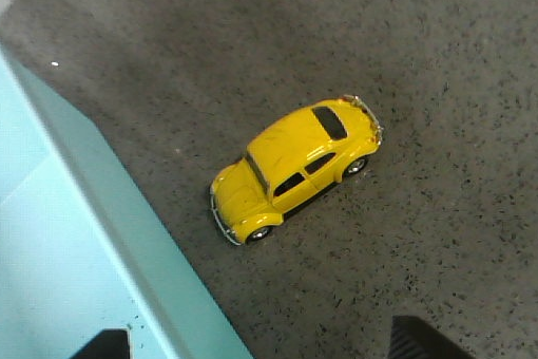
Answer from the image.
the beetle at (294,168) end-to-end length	11.2 cm
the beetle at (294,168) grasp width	4.7 cm
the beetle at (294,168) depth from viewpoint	28.0 cm
